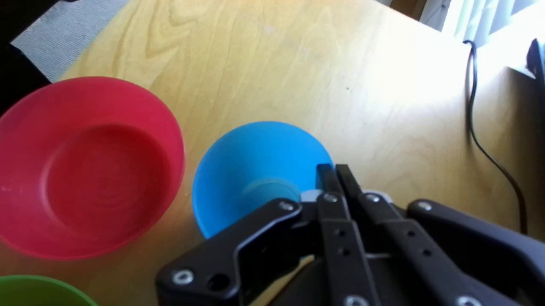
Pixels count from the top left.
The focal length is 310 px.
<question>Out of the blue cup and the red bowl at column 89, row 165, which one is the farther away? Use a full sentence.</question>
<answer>Between the red bowl at column 89, row 165 and the blue cup, the one that lies farther from the camera is the red bowl.</answer>
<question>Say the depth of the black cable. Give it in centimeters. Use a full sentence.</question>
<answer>The estimated depth of the black cable from the camera is 27.6 cm.</answer>
